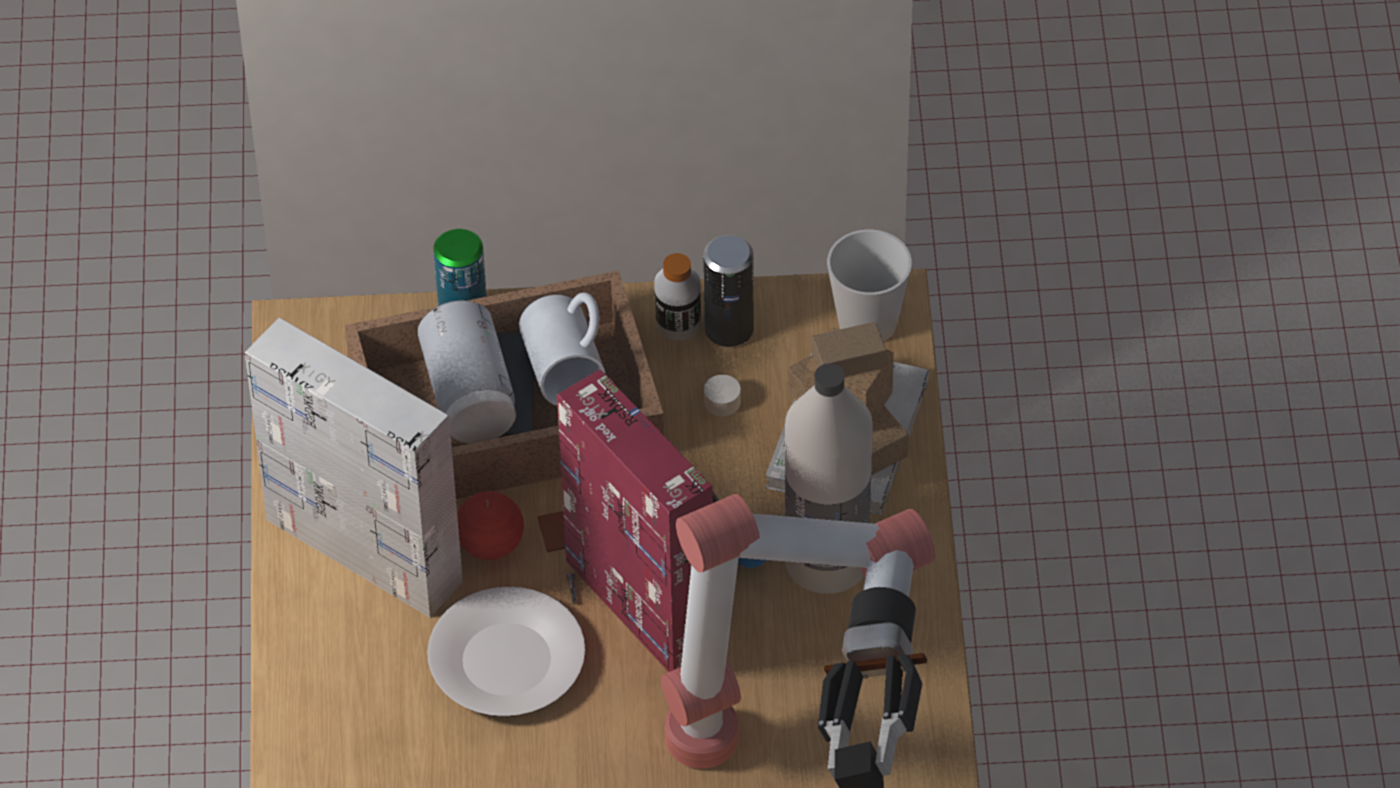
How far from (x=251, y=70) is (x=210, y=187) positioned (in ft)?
3.254

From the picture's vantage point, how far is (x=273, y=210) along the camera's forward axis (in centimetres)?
596.4

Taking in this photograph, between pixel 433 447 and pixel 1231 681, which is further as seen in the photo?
pixel 1231 681

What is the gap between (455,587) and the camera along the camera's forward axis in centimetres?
530.0

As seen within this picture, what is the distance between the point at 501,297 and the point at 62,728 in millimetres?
1083

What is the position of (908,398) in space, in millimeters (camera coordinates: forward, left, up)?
(5425, -222, -5)

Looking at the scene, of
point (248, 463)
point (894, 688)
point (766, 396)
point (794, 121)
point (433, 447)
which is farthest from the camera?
point (248, 463)

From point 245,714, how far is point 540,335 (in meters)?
1.042

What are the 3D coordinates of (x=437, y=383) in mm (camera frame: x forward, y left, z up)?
(5344, 275, 11)

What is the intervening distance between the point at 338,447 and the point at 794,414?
462mm

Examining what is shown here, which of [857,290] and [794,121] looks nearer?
[857,290]

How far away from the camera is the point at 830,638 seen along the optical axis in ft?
17.259

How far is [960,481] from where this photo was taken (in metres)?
6.433

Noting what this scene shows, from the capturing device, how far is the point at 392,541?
5218 millimetres

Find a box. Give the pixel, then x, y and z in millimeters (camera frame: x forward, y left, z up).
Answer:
(851,349), at (5288, -157, 46)

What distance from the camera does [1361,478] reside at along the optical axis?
6428 mm

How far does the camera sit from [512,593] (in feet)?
17.320

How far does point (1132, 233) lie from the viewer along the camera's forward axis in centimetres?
668.0
